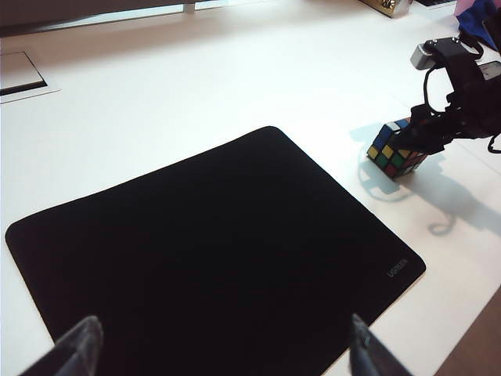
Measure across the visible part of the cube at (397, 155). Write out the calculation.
Physical size: about 7.8 cm
Endpoints: (383, 126), (406, 173)
Size in pixels = sqrt((406 - 383)^2 + (173 - 126)^2) = 52 px
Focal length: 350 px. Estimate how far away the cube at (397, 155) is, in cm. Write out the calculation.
Distance = focal length * physical size / size in pixels = 350 * 7.8 / 52 = 52.5 cm
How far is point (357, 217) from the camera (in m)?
0.451
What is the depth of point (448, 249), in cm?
45.3
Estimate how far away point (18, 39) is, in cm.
54.3
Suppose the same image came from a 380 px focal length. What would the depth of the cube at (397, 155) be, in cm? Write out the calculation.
Distance = focal length * physical size / size in pixels = 380 * 7.8 / 52 = 57.0 cm
